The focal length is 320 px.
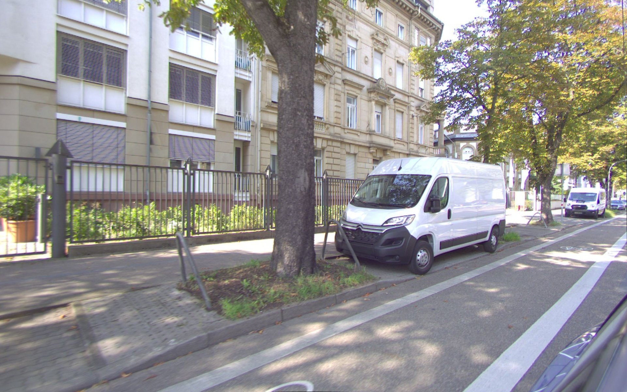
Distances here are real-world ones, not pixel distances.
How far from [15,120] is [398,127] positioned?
2288 cm

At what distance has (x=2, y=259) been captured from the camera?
20.4 feet

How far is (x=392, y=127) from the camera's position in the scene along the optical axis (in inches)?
988

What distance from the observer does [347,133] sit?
2163cm

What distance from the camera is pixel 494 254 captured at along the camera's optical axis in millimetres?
8720

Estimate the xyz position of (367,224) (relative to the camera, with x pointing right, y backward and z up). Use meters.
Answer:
(1.18, -6.62, -0.64)

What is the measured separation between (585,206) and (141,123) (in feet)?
100

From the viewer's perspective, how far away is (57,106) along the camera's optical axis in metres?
11.2

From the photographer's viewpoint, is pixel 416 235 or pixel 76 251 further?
pixel 76 251

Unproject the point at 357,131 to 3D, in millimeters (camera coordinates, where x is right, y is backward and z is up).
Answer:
(3317, -22189, 3973)

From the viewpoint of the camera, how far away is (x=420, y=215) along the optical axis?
6.47 m

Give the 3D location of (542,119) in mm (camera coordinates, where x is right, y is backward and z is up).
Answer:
(12430, -17297, 3746)

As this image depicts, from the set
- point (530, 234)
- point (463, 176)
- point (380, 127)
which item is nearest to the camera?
point (463, 176)

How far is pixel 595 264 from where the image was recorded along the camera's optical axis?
7.17 m

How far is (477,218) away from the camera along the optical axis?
8.28 m

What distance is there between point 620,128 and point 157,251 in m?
38.6

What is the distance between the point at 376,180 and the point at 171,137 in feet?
32.5

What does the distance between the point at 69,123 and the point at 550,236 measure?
724 inches

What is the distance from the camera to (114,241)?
745 cm

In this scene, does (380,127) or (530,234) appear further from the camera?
(380,127)

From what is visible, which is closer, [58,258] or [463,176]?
[58,258]

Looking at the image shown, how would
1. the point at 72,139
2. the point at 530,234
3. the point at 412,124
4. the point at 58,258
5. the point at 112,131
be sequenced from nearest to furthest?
the point at 58,258 < the point at 72,139 < the point at 112,131 < the point at 530,234 < the point at 412,124

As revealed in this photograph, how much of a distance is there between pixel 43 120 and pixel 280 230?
10.7 meters
